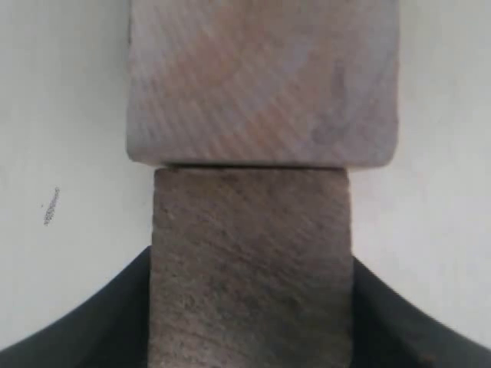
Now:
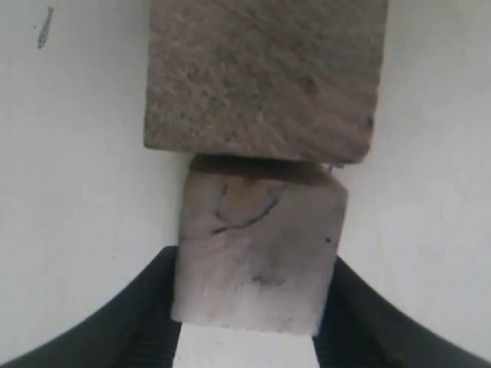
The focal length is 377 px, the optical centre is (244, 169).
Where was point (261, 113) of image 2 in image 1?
[253, 334]
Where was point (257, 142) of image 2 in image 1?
[251, 360]
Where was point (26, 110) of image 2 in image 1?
[33, 283]
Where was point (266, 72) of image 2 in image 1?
[254, 297]
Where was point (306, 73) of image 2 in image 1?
[290, 294]
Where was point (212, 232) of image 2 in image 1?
out of view
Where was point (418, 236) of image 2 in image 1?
out of view
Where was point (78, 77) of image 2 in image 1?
[82, 248]
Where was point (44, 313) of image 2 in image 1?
out of view
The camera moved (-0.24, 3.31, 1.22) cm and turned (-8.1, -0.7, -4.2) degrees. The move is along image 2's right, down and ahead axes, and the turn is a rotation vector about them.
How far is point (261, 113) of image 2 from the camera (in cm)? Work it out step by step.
Same point in image 1: (253, 334)
Lens distortion: small
Without the rotation = (253, 334) rotated by (8.1, 0.7, 4.2) degrees = (247, 274)
Disparity in y = 274 - 113 = 161 px
Pixels from centre = 274 - 169 = 105 px
Depth = (focal length * move down - pixels from centre * move ahead) / disparity = (377 * 3.31 - 105 * 1.22) / 161 = (1247.87 - 128.1) / 161 = 1119.77 / 161 = 7.0 cm
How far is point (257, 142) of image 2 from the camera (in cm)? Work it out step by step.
Same point in image 1: (251, 360)
Lens distortion: small
Without the rotation = (251, 360) rotated by (8.1, 0.7, 4.2) degrees = (244, 297)
Disparity in y = 297 - 142 = 155 px
Pixels from centre = 297 - 169 = 128 px
Depth = (focal length * move down - pixels from centre * move ahead) / disparity = (377 * 3.31 - 128 * 1.22) / 155 = (1247.87 - 156.16) / 155 = 1091.71 / 155 = 7.0 cm
